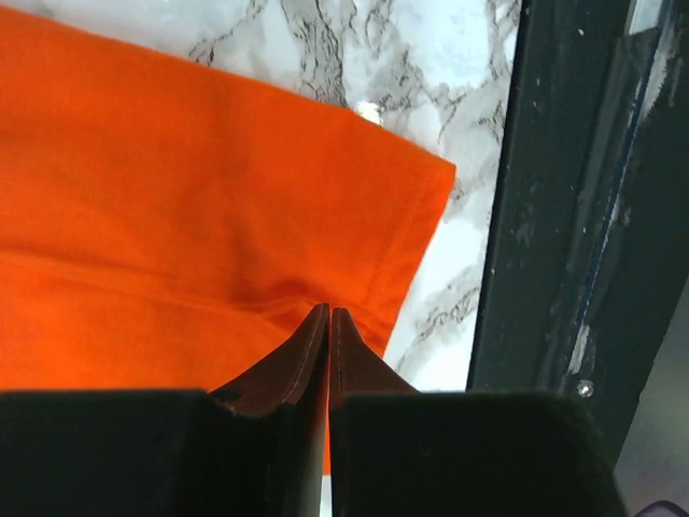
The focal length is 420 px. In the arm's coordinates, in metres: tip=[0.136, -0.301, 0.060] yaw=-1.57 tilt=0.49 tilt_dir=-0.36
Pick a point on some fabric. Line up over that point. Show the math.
Fabric: pixel (187, 204)
Going straight down, the gripper lands at: (316, 270)
Gap right in the picture ≈ -0.050 m
Gap up in the picture ≈ 0.032 m
Picture right, in the arm's axes = (cos(yaw), sin(yaw)) = (cos(-1.57), sin(-1.57)) = (0.001, -1.000)
Picture up, in the arm's axes = (-sin(yaw), cos(yaw)) = (1.000, 0.001)
Move = gap right · picture right + gap up · picture up = -0.050 · (0.001, -1.000) + 0.032 · (1.000, 0.001) = (0.032, 0.050) m
Target = tip + move = (0.136, -0.301) + (0.032, 0.050) = (0.168, -0.251) m
Distance to move = √(0.032² + 0.050²) = 0.059 m
Lined up before moving (within 0.02 m)? 0.059 ≥ 0.02, so no
